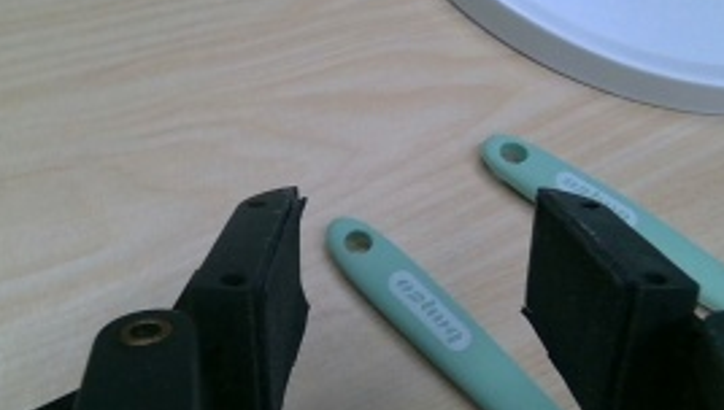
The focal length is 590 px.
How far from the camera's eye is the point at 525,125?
0.182 metres

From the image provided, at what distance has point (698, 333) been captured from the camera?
71 millimetres

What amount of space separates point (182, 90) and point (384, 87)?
2.39 inches

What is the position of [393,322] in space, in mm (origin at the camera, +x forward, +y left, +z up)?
(139, -7, -28)

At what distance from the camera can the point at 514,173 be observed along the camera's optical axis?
163 millimetres

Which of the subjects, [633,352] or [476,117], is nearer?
[633,352]

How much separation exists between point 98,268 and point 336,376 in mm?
63

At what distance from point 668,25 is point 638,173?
6.0cm

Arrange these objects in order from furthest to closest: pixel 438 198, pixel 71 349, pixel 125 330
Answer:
pixel 438 198, pixel 71 349, pixel 125 330

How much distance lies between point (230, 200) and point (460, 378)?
0.075m

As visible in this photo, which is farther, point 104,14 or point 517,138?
point 104,14

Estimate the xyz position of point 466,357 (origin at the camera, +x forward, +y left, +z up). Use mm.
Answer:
(132, -24, -35)

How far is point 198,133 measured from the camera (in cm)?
16.8

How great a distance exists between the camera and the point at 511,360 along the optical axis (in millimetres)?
134

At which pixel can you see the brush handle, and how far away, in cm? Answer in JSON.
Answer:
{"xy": [455, 346], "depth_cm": 13.3}

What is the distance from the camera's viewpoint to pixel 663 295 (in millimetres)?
73

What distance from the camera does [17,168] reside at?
0.156 m

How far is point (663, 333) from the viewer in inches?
2.92
